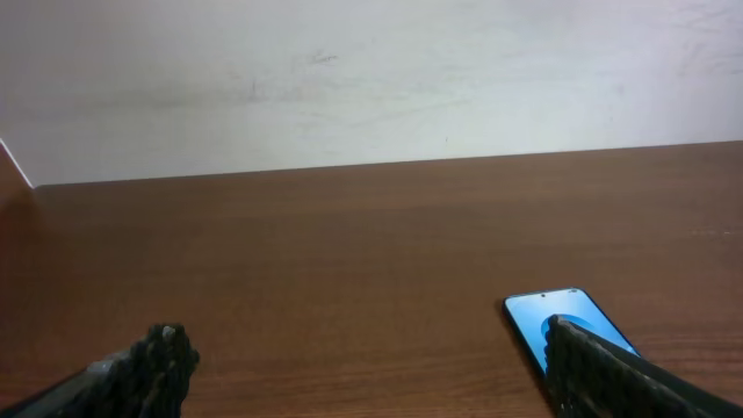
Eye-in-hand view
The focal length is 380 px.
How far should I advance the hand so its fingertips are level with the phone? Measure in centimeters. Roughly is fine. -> 18 centimeters
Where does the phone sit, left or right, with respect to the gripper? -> right
